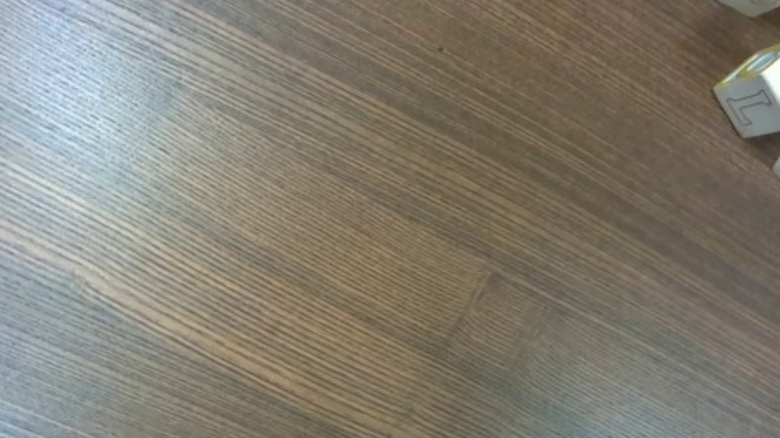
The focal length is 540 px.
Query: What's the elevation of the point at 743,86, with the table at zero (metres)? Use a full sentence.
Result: Relative to the table, the height of the point at 743,86 is 0.019 meters.
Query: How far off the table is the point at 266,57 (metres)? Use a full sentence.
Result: Measured up from the table, the point at 266,57 is at 0.000 meters.
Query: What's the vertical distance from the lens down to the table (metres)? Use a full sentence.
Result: The lens's height over the table is 0.248 meters.
